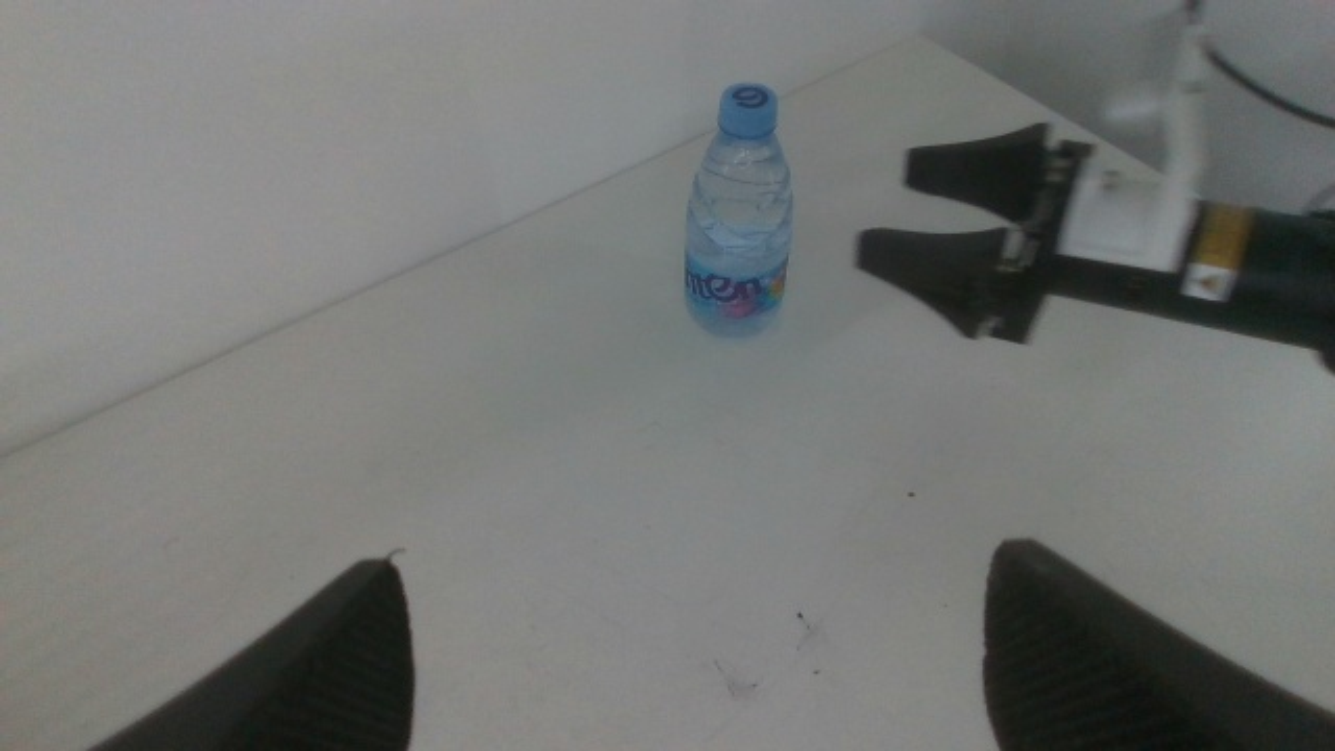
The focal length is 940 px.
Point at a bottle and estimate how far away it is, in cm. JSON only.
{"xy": [739, 209], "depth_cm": 54.2}
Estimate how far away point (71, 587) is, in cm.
51.0
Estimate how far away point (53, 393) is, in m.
0.563
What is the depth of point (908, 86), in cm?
79.3
